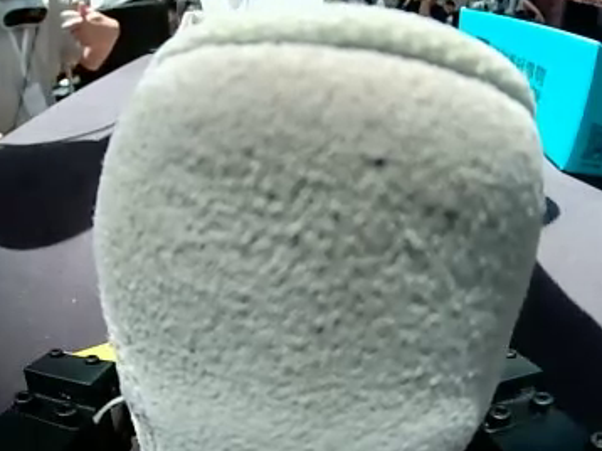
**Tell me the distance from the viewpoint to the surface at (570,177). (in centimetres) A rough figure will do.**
29 cm, roughly.

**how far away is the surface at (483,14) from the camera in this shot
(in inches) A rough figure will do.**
Looks like 17 in.

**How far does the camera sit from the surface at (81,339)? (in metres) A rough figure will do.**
Looks like 0.13 m.

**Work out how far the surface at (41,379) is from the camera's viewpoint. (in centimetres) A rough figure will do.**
6 cm.

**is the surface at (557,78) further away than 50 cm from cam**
no

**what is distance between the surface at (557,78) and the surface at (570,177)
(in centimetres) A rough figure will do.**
Somewhere around 11 cm.

